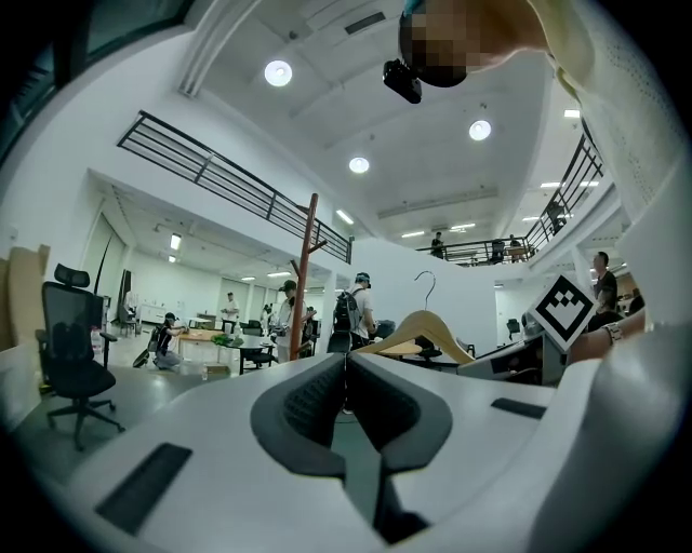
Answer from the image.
Which is more close to camera, the point at 209,226 or the point at 434,246?
=> the point at 209,226
the depth at the point at 211,172?
=> 2.16 m
Please report the distance between the lens and the point at 202,240.
=> 3.24 m
From the camera, how far is the point at 315,175?
=> 4.48 m
Compute the depth of the point at 217,208 in camera coordinates.
=> 2.27 m
What is the distance between the point at 217,208 and the point at 315,175, measured point to point?
=> 3.18 m
